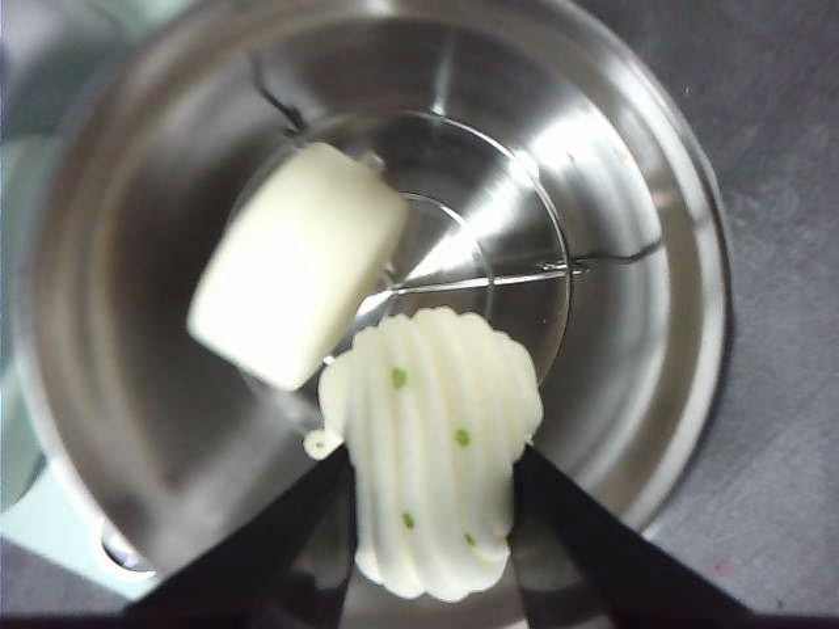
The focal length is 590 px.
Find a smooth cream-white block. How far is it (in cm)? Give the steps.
Position in the image: (304, 249)
Endpoints: (235, 363), (358, 163)
Apparent size = √((358 - 235)² + (363 - 163)²) = 235 px
Actual size ≈ 6.1 cm
Depth = focal length · actual size / apparent size = 590 · 6.1 / 235 = 15.3 cm
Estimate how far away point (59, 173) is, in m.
0.122
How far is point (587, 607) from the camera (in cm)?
7.3
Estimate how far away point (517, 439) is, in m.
0.110
